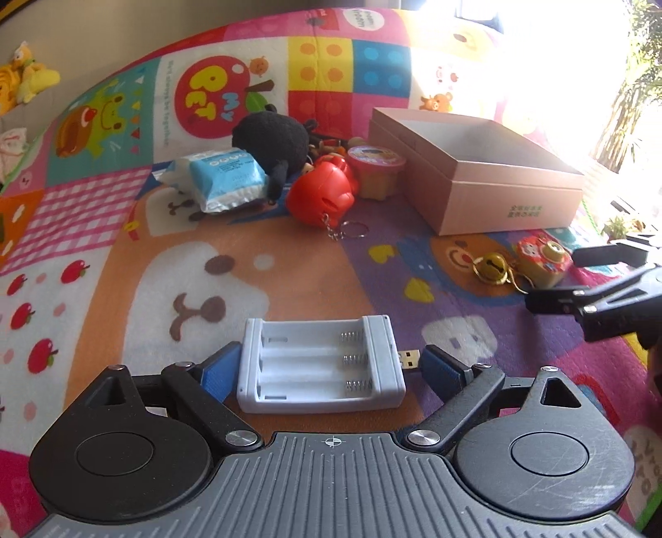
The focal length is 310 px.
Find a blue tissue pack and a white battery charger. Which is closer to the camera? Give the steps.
Blue tissue pack: pixel (223, 179), depth ≈ 23.6 cm
White battery charger: pixel (320, 366), depth ≈ 13.5 cm
Depths: 13.5 < 23.6
Closer to the camera: white battery charger
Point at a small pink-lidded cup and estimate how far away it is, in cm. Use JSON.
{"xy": [374, 167], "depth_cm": 25.8}
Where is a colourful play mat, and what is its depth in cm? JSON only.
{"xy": [123, 289], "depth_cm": 19.0}
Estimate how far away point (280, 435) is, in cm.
6.3
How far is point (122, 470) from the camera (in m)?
0.042
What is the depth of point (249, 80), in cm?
37.1
